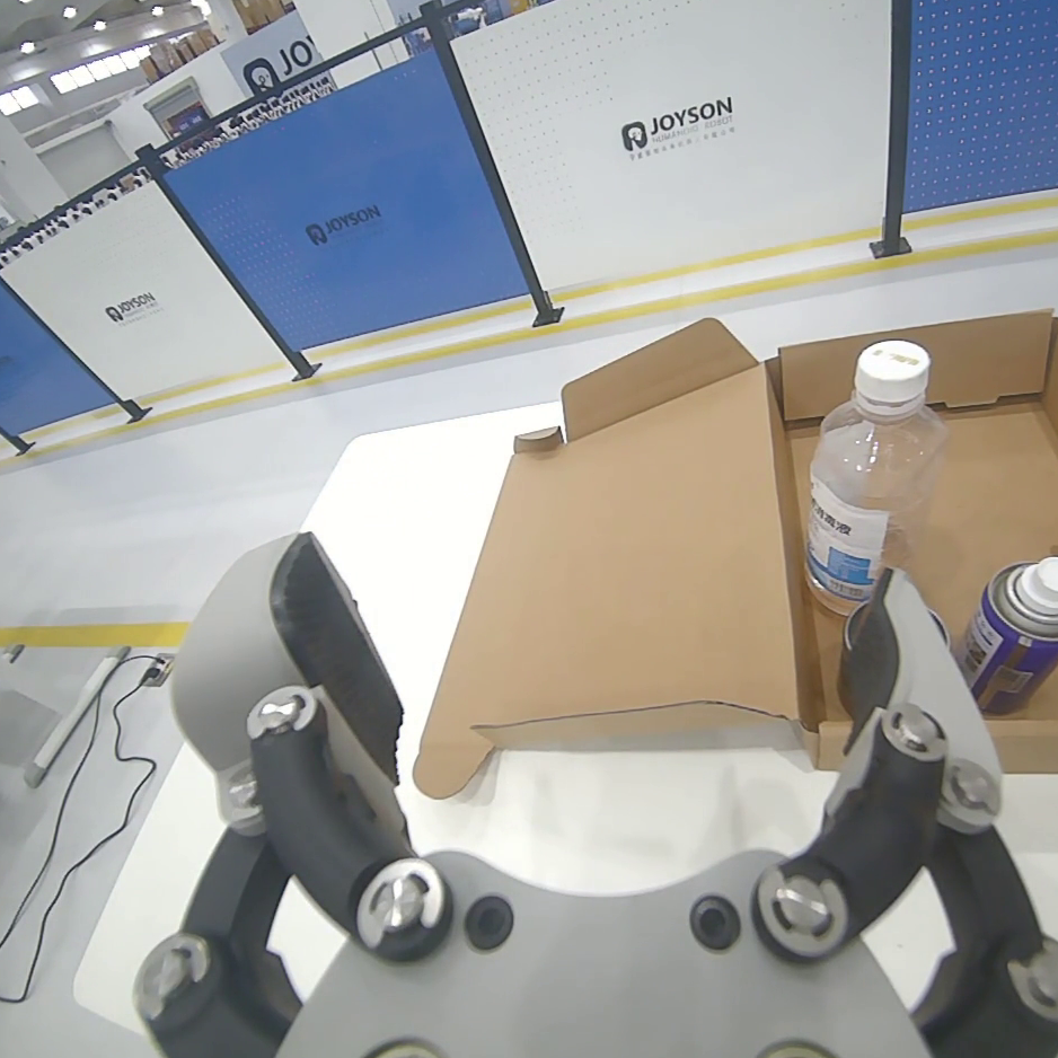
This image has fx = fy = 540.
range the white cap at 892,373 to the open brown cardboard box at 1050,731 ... 177 millimetres.
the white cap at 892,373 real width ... 30 millimetres.
